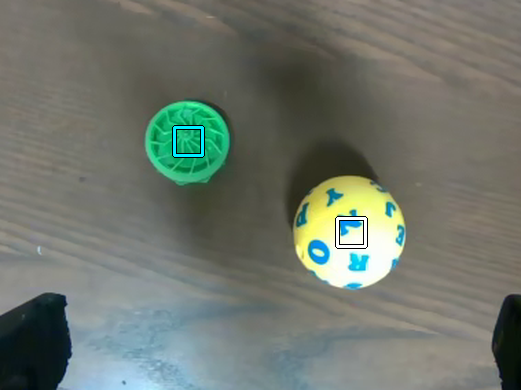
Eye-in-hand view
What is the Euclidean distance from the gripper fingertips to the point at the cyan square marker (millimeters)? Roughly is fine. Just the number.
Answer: 194
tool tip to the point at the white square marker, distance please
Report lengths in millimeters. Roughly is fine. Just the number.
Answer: 149
